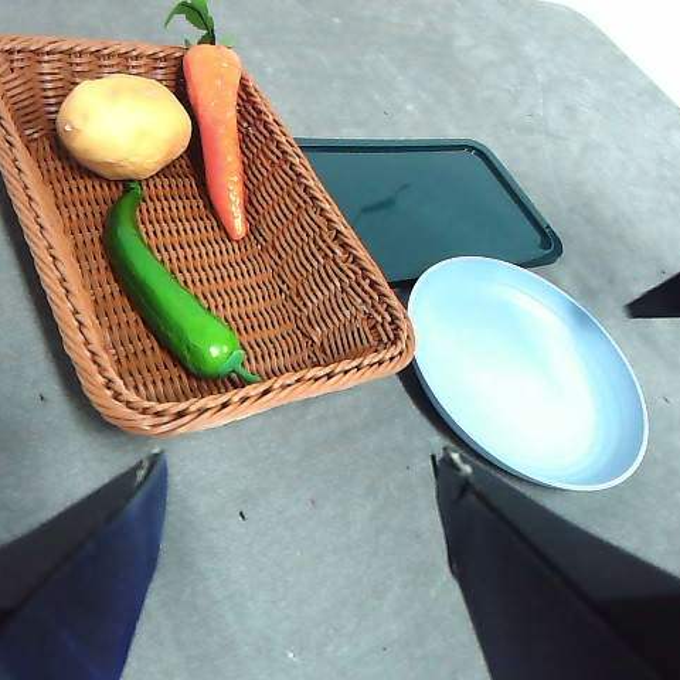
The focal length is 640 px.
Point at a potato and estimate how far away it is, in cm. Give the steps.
Pixel: (125, 126)
Opposite edges: (82, 166), (162, 85)
Size in the image = sqrt((162 - 82)^2 + (166 - 85)^2) = 114 px
True size: about 7.5 cm
Depth = focal length * true size / size in the image = 640 * 7.5 / 114 = 42.1 cm
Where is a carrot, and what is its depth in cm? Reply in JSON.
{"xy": [218, 106], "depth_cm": 43.7}
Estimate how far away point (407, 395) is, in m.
0.434
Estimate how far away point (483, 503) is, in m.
0.104
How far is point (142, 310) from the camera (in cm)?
36.9
